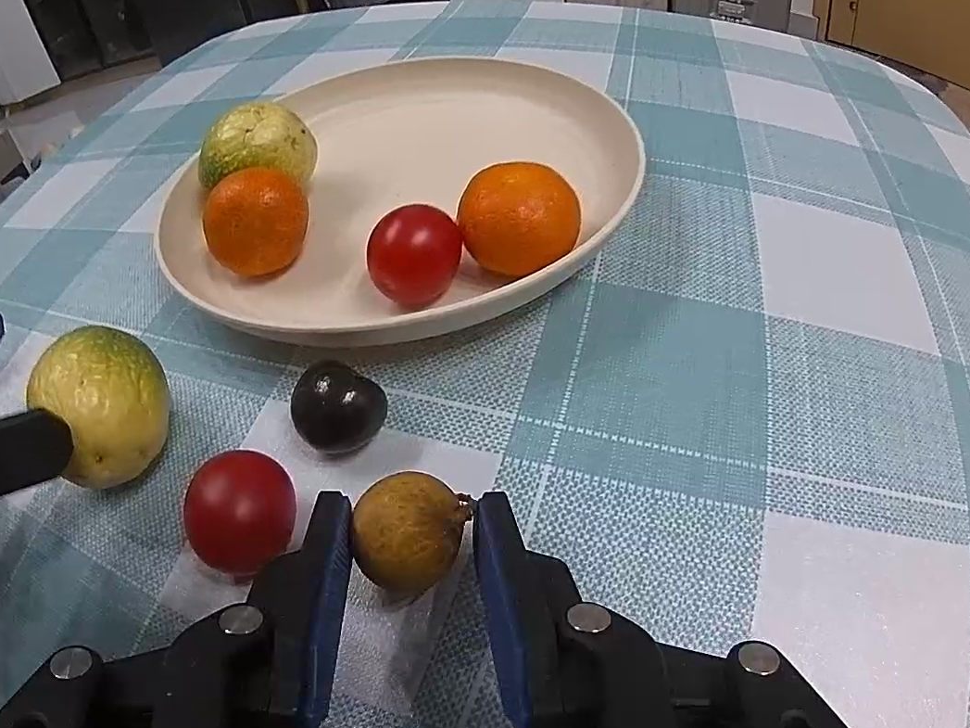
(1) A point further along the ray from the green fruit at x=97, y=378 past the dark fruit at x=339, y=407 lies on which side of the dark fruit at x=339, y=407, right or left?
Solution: Right
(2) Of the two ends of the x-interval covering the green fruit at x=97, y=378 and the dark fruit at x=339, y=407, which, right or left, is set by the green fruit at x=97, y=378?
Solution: Left
